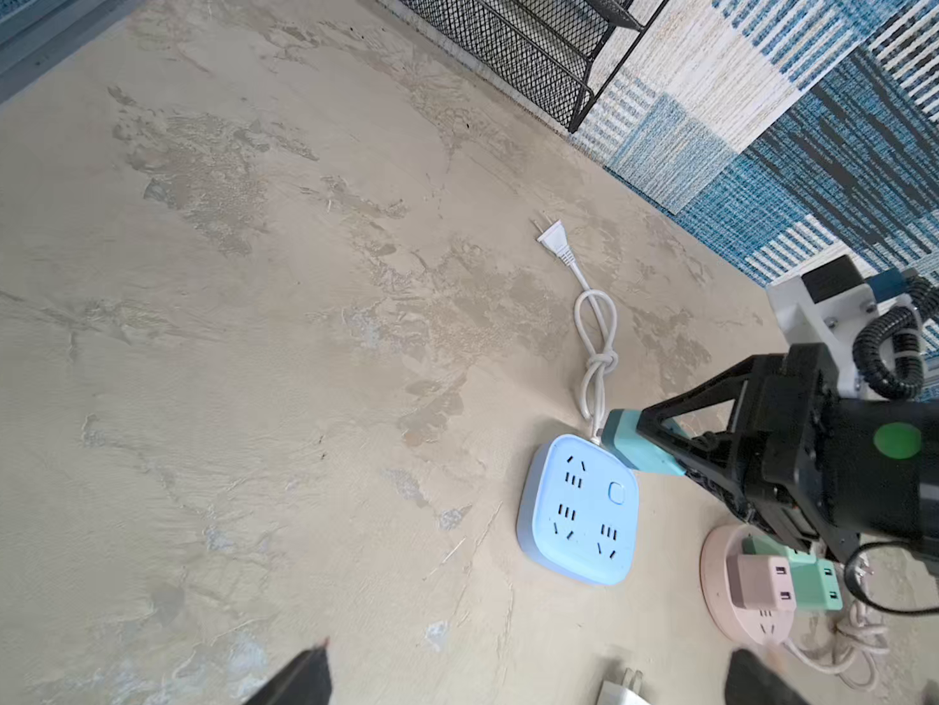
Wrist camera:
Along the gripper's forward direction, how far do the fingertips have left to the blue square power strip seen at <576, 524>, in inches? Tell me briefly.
7.3 inches along the approach axis.

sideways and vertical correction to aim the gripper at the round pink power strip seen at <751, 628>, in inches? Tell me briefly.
Slide 8.3 inches to the right and 11.9 inches down.

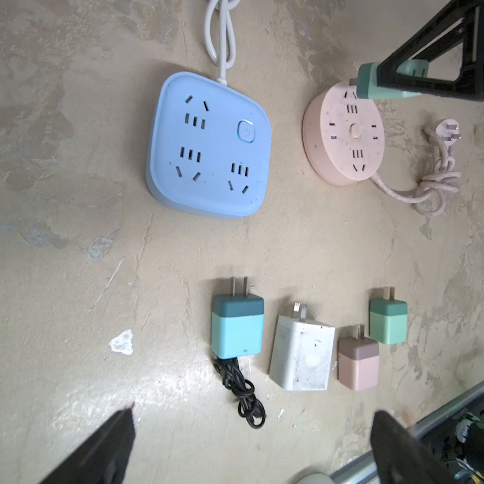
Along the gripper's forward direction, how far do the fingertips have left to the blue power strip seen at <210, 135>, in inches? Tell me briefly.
5.9 inches along the approach axis.

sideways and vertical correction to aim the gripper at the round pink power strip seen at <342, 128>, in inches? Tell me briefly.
Slide 3.6 inches to the right and 2.1 inches up.

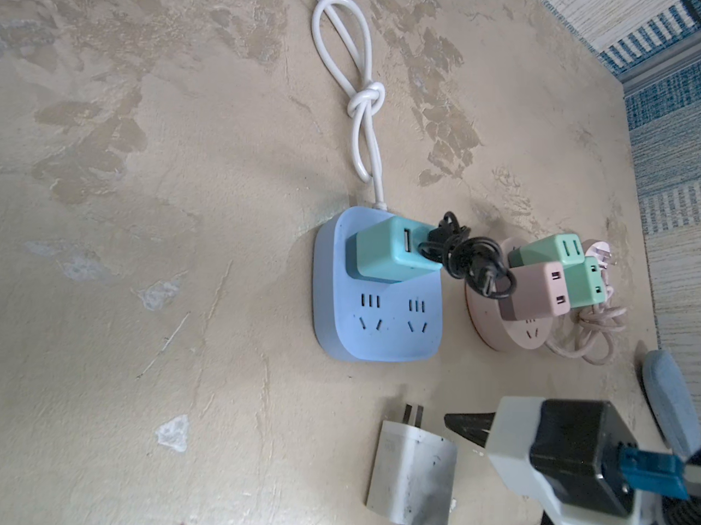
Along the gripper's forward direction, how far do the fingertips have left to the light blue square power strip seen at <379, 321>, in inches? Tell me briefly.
6.1 inches along the approach axis.

